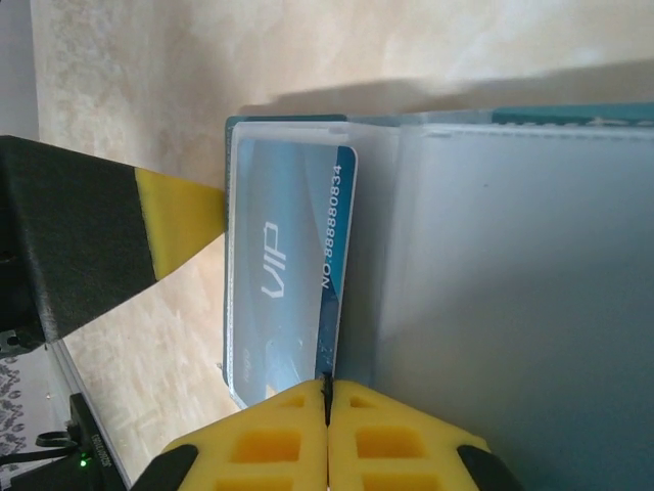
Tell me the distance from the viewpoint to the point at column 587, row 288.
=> 0.06 meters
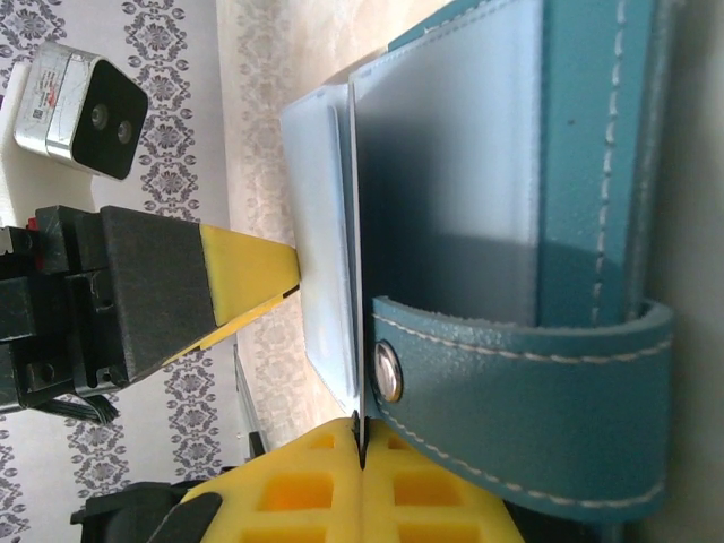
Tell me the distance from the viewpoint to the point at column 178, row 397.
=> 0.66 meters
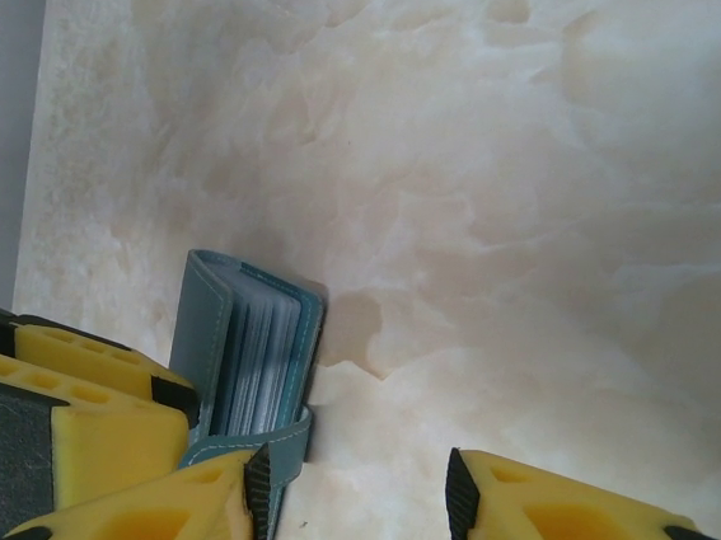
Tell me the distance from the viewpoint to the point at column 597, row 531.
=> 0.07 meters
